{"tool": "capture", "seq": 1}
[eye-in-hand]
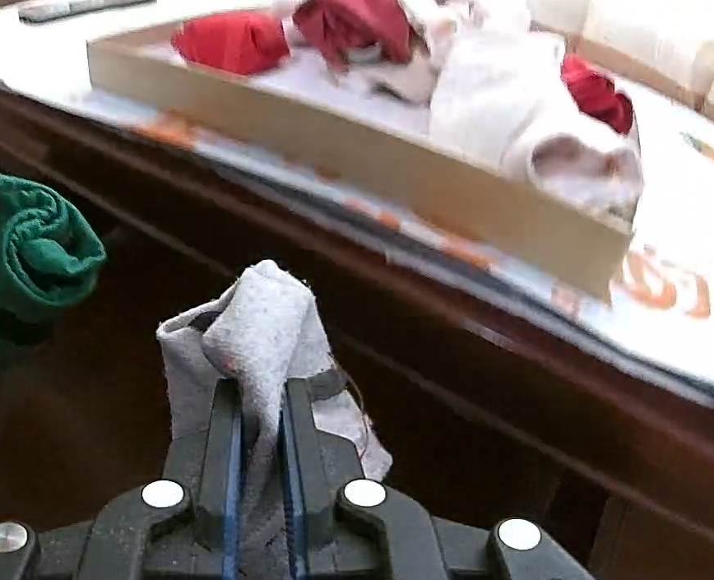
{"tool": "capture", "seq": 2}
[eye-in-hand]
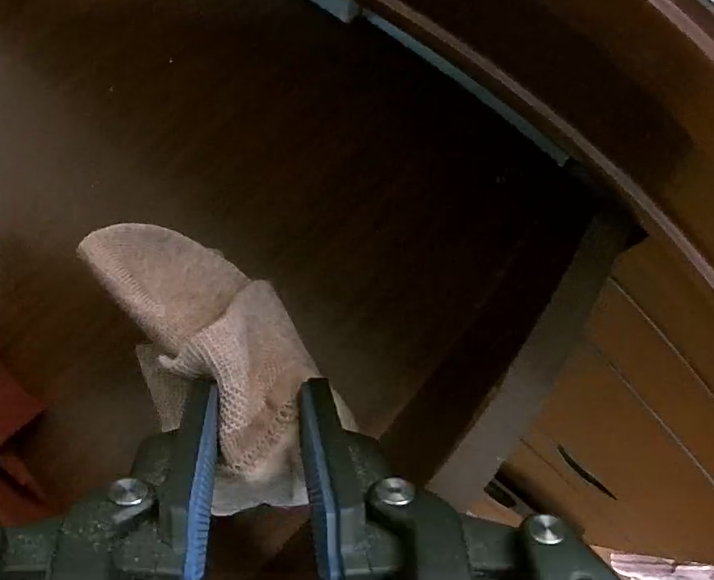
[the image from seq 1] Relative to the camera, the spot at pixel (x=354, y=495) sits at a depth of 0.080 meters.
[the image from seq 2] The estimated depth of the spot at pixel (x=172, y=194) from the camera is 0.204 meters.
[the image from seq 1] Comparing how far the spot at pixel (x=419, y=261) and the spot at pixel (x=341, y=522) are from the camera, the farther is the spot at pixel (x=419, y=261).
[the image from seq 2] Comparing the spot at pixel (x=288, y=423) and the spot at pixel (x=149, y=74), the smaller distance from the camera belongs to the spot at pixel (x=288, y=423).
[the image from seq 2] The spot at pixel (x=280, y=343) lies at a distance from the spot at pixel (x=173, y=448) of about 0.045 meters.
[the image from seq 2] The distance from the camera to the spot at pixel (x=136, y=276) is 0.133 meters.
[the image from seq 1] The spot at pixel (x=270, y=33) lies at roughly 0.326 meters from the camera.
